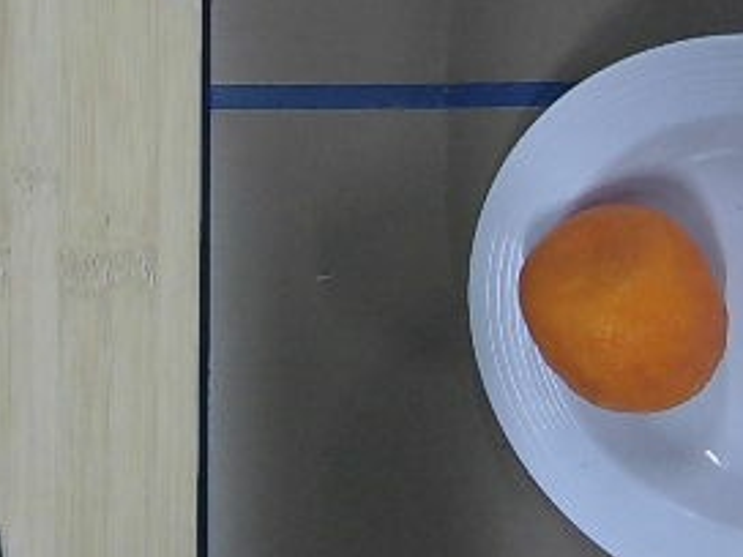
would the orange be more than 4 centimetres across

yes

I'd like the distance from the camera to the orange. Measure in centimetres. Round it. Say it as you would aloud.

forty-eight centimetres

